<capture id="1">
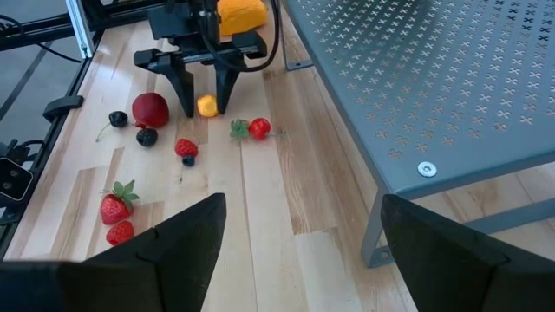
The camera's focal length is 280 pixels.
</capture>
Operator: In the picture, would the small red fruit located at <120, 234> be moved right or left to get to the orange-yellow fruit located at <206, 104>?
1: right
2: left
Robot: 1
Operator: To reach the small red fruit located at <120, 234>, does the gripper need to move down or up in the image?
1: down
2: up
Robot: 1
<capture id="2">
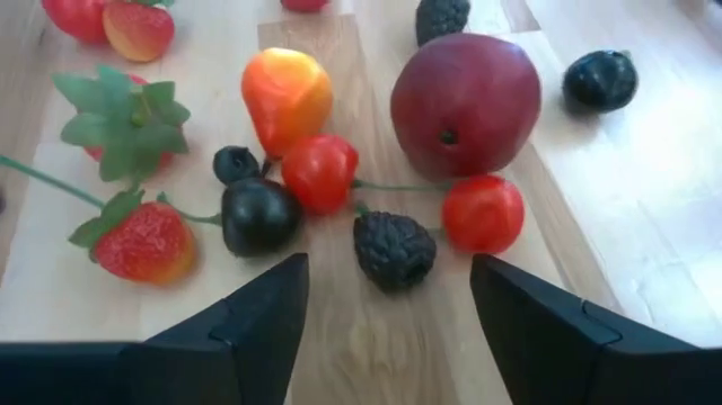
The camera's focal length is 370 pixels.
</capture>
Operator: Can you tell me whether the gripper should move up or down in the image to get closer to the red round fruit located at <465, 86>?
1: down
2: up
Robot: 2
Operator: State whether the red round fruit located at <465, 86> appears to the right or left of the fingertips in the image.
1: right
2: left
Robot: 1
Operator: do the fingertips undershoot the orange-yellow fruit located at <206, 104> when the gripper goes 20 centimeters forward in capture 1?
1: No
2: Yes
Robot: 2
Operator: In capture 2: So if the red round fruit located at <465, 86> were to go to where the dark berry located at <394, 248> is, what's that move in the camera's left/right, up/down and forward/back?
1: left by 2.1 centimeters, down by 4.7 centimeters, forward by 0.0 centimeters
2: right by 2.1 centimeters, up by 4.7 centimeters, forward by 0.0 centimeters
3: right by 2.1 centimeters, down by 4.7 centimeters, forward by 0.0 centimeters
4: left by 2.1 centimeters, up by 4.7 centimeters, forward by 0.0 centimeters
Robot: 1
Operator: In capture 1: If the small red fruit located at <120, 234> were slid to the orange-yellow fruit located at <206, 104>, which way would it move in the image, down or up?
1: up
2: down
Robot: 1
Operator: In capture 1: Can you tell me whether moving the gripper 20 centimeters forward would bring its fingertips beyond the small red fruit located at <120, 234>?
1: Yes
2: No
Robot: 1
